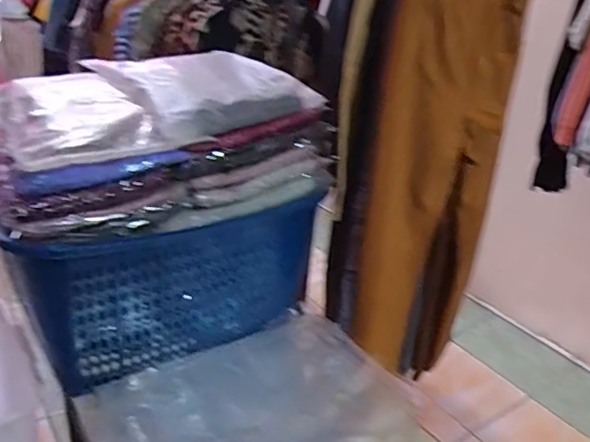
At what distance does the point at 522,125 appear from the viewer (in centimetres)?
188.8

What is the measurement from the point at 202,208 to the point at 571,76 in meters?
1.093

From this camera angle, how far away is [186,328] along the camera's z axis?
0.891 meters

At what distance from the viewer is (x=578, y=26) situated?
1.339 m

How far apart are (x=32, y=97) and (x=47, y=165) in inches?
7.58

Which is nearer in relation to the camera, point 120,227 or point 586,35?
point 120,227

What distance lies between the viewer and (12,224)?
693 mm

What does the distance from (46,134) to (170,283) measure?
0.914ft

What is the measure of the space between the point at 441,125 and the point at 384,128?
0.120 m

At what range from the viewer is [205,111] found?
77.8 cm

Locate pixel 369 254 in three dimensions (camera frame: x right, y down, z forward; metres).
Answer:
(0.129, 0.059, 0.925)

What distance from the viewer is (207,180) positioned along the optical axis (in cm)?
82.0

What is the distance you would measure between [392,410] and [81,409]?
0.497 m

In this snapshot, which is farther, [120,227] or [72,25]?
[72,25]

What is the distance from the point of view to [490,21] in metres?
0.861

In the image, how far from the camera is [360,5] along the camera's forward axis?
31.09 inches

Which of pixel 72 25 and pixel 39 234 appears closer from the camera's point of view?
pixel 39 234

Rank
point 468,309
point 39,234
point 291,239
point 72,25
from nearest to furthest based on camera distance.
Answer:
point 39,234, point 291,239, point 72,25, point 468,309

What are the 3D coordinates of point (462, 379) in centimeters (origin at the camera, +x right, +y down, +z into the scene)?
(63.5, 60.2, 201.2)

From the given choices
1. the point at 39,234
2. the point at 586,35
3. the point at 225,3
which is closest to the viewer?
the point at 39,234

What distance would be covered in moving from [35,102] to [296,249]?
0.487m

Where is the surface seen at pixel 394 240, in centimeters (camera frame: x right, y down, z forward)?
(17.2, 3.4, 92.1)

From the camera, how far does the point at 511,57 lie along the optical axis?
0.921 metres
